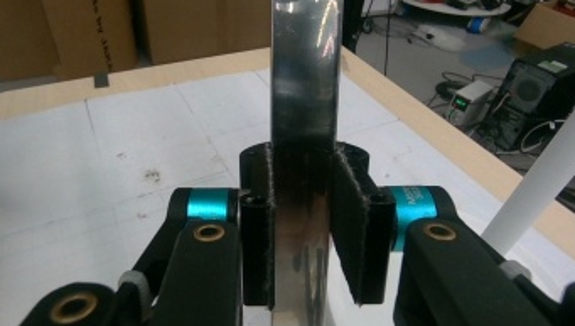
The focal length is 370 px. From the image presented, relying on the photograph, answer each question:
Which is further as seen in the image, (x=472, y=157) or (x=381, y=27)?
(x=381, y=27)

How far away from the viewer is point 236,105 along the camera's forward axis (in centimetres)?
50.4

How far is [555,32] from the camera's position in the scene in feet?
7.69

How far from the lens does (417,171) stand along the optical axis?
441 mm

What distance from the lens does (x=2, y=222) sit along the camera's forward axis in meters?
0.32

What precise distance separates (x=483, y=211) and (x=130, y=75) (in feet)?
1.69

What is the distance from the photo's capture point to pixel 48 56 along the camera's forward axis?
163.6cm

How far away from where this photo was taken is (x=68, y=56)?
121.7cm

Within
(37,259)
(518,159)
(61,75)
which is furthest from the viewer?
(518,159)

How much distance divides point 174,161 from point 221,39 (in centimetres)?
158.1

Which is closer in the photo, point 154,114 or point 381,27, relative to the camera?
point 154,114

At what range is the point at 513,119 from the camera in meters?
1.59

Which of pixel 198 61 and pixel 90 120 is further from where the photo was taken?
pixel 198 61

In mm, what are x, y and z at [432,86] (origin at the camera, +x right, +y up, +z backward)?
(814, 429, -2122)

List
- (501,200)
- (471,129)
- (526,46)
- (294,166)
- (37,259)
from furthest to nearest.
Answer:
(526,46)
(471,129)
(501,200)
(37,259)
(294,166)

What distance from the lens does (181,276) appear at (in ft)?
0.19

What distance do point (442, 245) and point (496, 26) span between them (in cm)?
350.8

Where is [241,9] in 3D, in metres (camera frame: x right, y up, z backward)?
(-0.231, 0.773, -1.825)

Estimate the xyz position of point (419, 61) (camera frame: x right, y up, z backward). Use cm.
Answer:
(81.9, 63.5, -234.8)

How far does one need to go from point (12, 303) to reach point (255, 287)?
29.0cm

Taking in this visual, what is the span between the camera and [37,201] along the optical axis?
13.54 inches

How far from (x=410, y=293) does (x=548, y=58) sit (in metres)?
1.86

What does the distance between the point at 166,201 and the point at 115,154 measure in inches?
3.89
